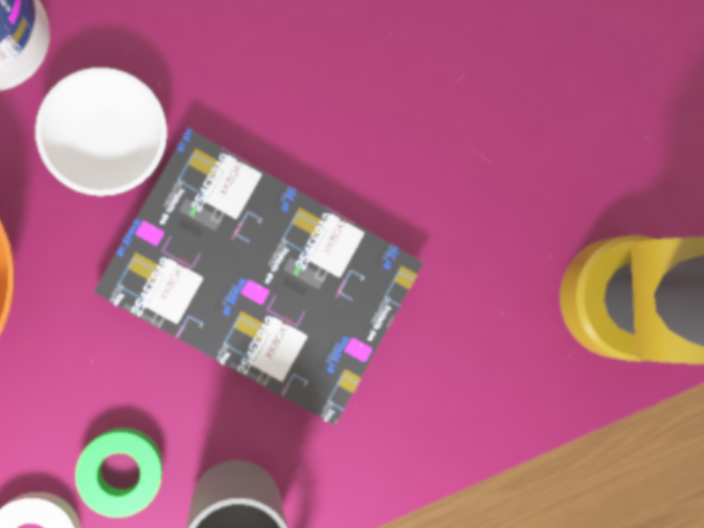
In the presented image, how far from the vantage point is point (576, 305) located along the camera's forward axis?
563 millimetres

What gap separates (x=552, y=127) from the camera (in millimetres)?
599

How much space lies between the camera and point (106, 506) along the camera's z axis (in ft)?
1.68

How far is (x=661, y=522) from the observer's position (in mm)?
1384

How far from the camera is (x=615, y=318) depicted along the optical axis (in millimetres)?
555

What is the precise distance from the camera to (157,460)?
1.700ft

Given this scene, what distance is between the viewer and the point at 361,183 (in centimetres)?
57.1

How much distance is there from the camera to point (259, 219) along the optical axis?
53.7 cm

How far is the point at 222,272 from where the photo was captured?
53.1 cm

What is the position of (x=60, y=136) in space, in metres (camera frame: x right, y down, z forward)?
(-0.214, -0.093, 0.525)
